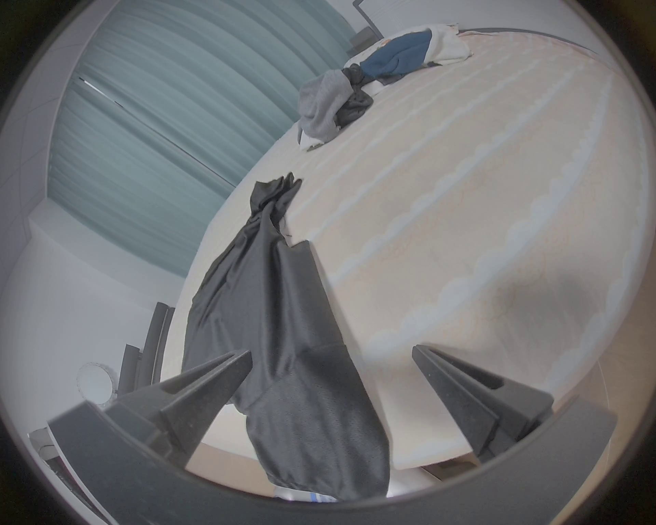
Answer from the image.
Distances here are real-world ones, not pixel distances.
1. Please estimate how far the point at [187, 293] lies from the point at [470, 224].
94.1 cm
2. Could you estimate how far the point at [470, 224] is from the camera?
10.0 cm
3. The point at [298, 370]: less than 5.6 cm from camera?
No
